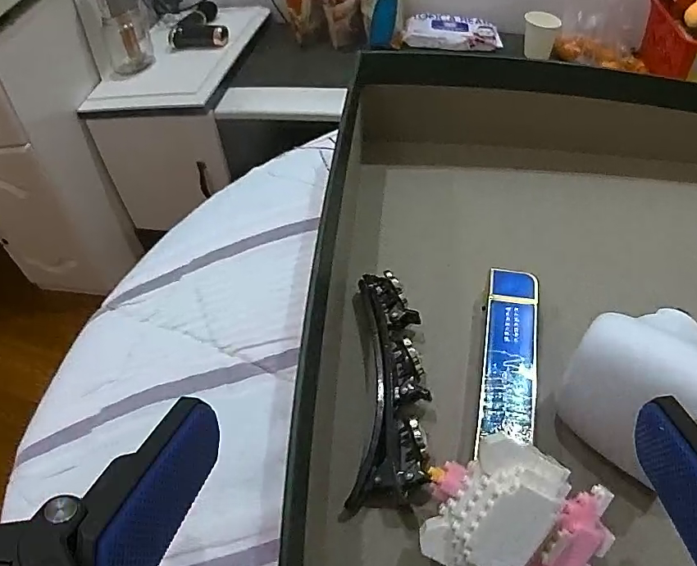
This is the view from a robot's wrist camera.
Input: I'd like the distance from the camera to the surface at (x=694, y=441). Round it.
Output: 3 inches
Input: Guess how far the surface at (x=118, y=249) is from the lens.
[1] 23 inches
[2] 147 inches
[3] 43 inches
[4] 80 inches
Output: 3
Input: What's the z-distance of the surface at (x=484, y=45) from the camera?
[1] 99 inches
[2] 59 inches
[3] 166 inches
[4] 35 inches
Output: 4
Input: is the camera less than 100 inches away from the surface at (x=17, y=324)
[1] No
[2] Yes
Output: 2
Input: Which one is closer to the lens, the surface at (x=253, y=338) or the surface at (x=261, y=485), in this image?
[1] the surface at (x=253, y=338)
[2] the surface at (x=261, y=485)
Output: 2
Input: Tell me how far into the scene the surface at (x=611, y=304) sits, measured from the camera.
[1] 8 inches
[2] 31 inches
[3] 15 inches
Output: 1
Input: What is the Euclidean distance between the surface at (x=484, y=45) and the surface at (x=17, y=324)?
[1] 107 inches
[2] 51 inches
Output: 2
